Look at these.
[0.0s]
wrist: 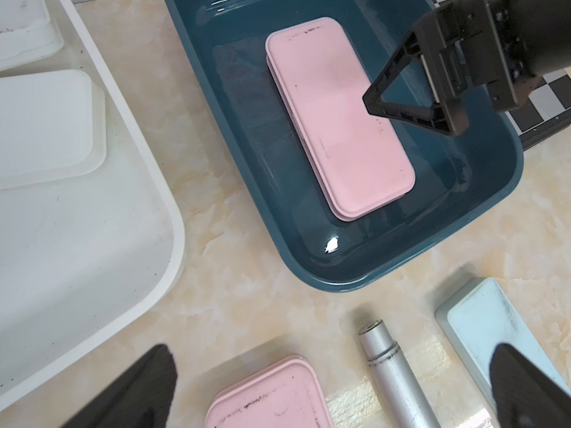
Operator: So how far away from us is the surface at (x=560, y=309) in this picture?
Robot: 316 millimeters.
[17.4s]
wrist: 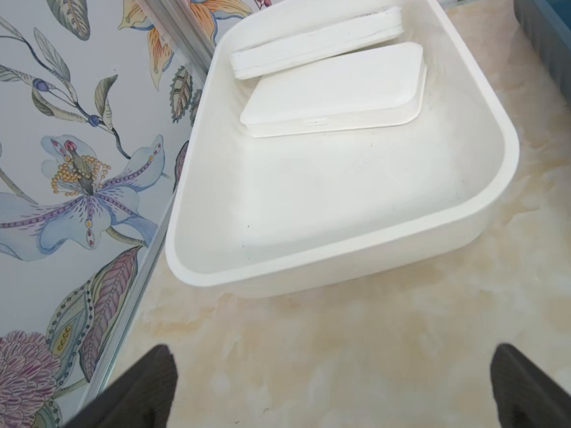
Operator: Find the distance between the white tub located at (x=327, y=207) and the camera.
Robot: 292 millimeters.
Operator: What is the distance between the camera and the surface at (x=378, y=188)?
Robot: 277 millimeters.
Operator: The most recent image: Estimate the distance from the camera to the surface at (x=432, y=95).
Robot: 298 millimeters.
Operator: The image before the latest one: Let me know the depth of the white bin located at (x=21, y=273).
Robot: 315 millimeters.
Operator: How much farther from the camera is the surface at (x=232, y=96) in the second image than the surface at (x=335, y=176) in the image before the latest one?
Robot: 89 millimeters.
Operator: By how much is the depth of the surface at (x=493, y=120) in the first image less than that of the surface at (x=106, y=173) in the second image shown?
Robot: 126 millimeters.
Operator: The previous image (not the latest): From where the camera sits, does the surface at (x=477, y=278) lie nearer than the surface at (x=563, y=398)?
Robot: No.
